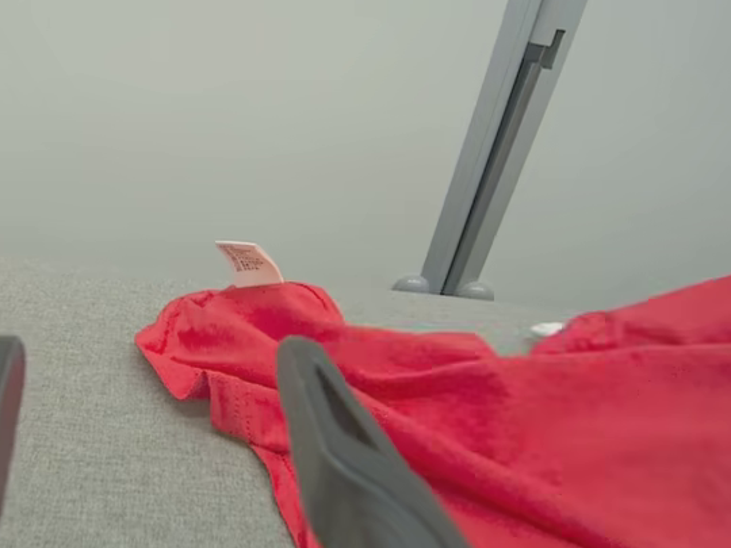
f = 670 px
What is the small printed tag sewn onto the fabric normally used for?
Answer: It gives information such as care instructions, size or material.
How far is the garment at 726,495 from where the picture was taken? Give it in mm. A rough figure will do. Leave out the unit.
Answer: 277
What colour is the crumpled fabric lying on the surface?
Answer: Bright red
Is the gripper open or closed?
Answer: The gripper is open, with its fingers spread apart.
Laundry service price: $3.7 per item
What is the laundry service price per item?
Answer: $3.7
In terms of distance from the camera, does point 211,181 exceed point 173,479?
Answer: Yes
